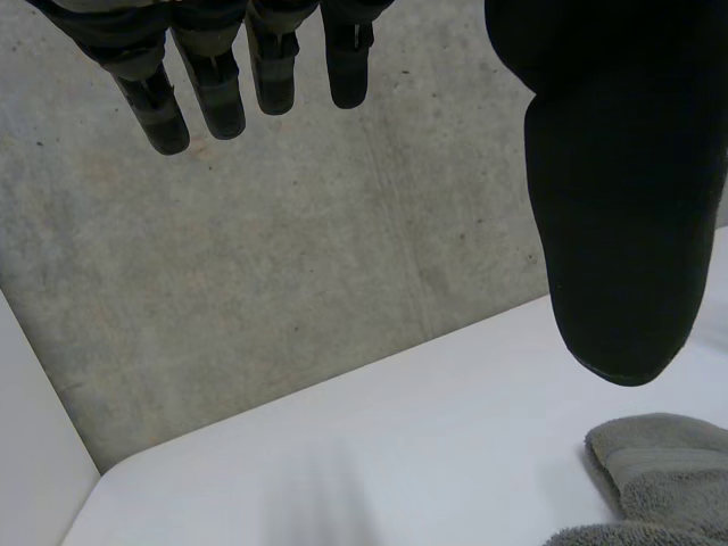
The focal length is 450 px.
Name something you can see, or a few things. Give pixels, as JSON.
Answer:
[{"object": "towel", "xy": [660, 471]}]

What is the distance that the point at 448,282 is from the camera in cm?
75.6

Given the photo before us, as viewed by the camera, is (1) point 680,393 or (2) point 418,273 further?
(2) point 418,273

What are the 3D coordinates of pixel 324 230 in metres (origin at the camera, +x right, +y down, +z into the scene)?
(-0.063, -0.072, 0.696)

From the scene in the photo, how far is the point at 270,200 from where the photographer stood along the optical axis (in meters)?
0.671

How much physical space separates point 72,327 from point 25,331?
0.062 m

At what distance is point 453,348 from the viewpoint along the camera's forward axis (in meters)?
0.715

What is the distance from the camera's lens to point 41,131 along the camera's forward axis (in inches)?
23.39

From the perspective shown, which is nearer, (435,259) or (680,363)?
(680,363)

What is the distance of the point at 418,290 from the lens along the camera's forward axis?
0.748m

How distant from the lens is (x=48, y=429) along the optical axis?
0.604 meters

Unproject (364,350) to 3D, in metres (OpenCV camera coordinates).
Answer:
(-0.001, 0.124, 0.748)

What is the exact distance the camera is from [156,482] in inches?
23.53

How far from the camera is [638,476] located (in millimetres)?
326

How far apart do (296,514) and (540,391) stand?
318 mm

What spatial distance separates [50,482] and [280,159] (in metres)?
0.529

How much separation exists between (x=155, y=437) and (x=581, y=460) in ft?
2.004
